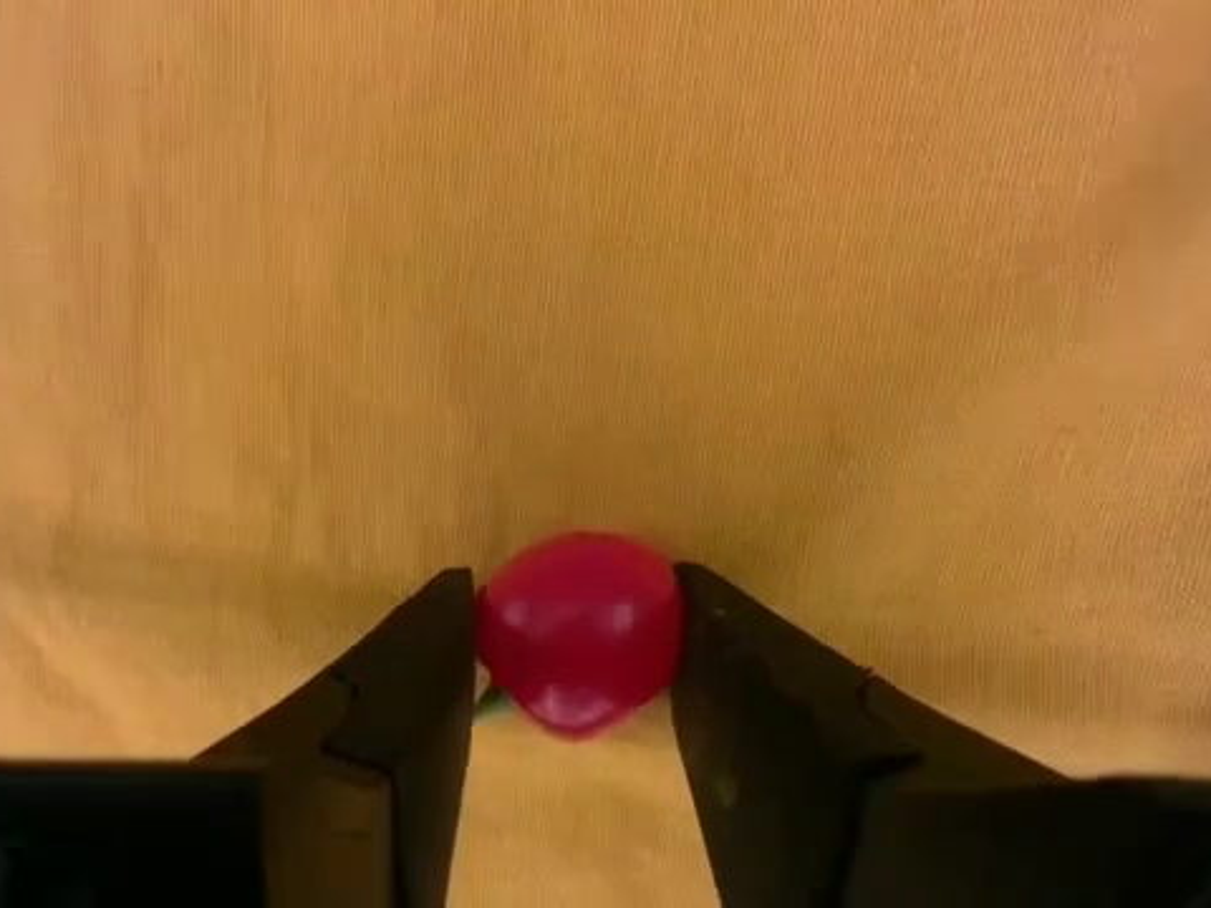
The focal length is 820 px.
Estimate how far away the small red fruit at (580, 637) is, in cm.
10.0
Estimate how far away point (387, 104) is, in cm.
10.1
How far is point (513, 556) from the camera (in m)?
0.111
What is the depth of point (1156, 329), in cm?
9.2
